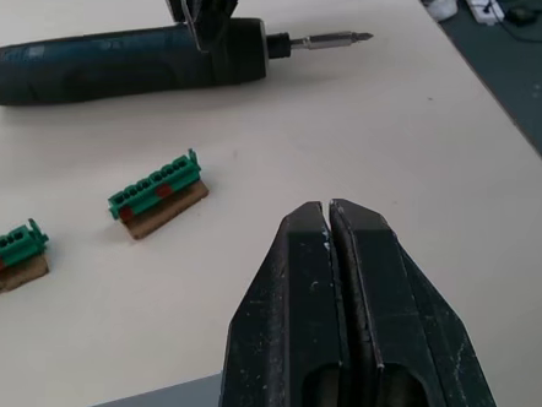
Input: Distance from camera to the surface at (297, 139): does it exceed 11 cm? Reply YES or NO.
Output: YES
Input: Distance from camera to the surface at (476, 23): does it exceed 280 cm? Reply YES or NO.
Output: NO
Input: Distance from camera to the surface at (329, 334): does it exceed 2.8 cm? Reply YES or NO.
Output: YES
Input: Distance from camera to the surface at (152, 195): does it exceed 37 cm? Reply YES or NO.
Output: NO
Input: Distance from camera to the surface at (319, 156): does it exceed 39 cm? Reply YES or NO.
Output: NO
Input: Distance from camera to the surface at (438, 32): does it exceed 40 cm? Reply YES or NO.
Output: NO
